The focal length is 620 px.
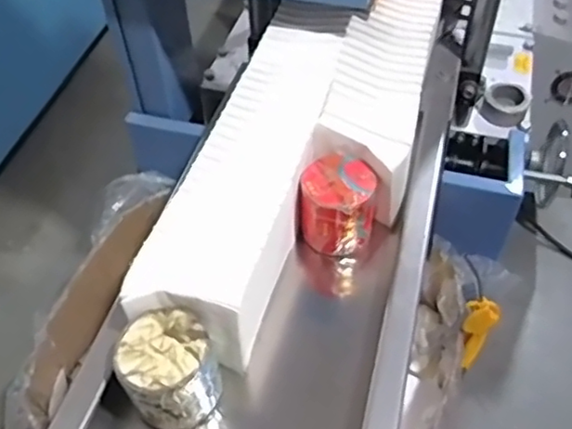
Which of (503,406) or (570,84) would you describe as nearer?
(570,84)

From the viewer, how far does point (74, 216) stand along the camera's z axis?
6.354 feet

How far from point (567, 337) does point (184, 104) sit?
112.6 centimetres

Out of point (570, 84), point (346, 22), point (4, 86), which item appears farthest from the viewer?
point (4, 86)

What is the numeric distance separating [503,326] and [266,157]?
108.9 centimetres

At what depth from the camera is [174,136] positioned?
1065 mm

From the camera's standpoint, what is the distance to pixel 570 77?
1.319 m

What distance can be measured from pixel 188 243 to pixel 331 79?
0.290 metres

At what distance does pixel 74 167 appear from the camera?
198.7 centimetres

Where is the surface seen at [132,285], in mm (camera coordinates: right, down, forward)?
(-143, 66, 583)

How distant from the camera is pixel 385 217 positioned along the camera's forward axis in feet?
2.497

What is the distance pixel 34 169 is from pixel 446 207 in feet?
4.891

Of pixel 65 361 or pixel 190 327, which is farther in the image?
pixel 65 361

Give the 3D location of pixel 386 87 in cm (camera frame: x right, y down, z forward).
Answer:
(12.5, -15.7, 75.7)

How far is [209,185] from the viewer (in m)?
0.669

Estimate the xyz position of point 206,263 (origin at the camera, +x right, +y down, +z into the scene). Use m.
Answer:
(-0.077, 0.047, 0.603)

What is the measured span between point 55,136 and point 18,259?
42.3 cm

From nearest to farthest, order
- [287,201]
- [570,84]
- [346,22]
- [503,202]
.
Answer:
[287,201] < [346,22] < [503,202] < [570,84]

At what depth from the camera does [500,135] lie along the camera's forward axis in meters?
1.049

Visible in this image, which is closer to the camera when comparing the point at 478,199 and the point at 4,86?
the point at 478,199

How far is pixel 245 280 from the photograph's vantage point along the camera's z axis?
58.6cm

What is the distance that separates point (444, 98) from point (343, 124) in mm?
249

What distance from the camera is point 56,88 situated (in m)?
1.987
